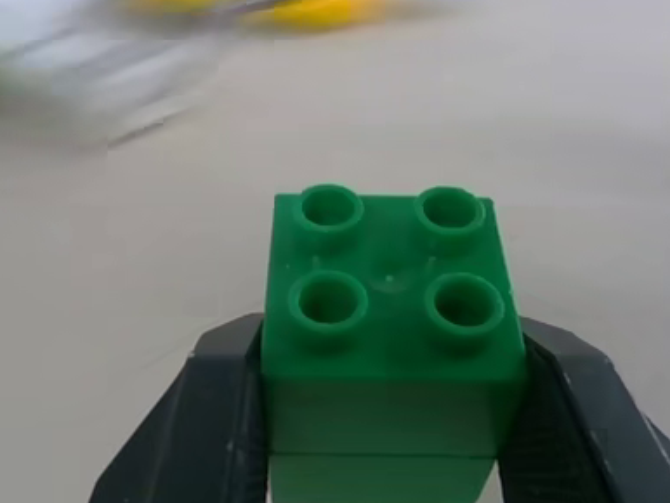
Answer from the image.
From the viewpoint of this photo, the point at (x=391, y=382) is 79 mm away.
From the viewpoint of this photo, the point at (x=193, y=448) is 64 mm away.
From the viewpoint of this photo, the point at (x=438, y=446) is 89 mm away.
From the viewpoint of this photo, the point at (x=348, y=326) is 79 mm away.
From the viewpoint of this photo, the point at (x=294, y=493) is 100 mm away.
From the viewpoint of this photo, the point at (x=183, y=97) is 440 mm away.
